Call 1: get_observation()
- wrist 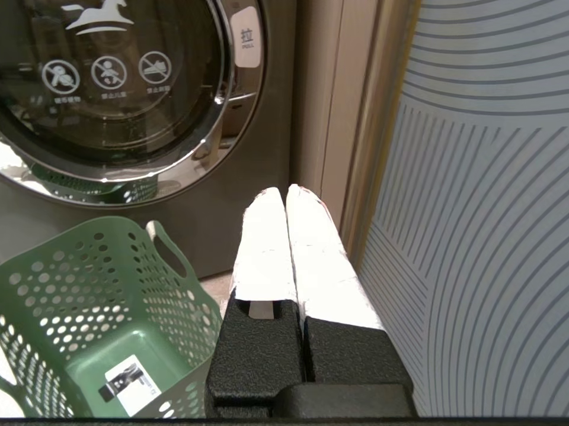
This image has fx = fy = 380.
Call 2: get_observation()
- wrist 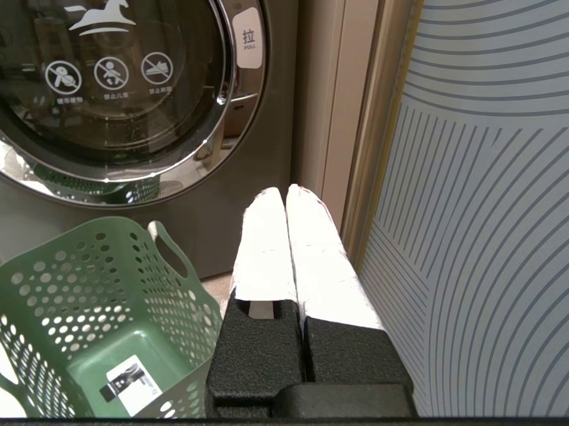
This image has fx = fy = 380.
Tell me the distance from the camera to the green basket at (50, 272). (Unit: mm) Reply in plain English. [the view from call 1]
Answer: The distance between the lens and the green basket at (50, 272) is 661 millimetres.
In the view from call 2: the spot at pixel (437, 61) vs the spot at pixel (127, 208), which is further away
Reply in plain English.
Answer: Between the spot at pixel (437, 61) and the spot at pixel (127, 208), the more distant from the lens is the spot at pixel (127, 208).
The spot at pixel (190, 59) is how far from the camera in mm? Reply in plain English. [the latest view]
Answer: The camera depth at the spot at pixel (190, 59) is 633 millimetres.
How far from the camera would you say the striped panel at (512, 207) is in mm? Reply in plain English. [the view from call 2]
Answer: The estimated depth of the striped panel at (512, 207) from the camera is 318 millimetres.
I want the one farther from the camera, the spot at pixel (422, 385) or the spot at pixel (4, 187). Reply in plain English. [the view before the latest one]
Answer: Comparing the spot at pixel (422, 385) with the spot at pixel (4, 187), the object at greater depth is the spot at pixel (4, 187).
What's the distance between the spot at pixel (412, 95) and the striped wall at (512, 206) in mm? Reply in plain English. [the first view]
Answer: Between the spot at pixel (412, 95) and the striped wall at (512, 206), the distance is 144 millimetres.
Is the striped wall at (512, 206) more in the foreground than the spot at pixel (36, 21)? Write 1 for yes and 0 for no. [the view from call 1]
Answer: 1
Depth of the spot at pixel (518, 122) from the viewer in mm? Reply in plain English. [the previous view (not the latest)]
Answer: Measured from the camera, the spot at pixel (518, 122) is 291 millimetres away.
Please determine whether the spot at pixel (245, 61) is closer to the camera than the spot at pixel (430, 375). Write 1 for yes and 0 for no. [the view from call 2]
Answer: 0
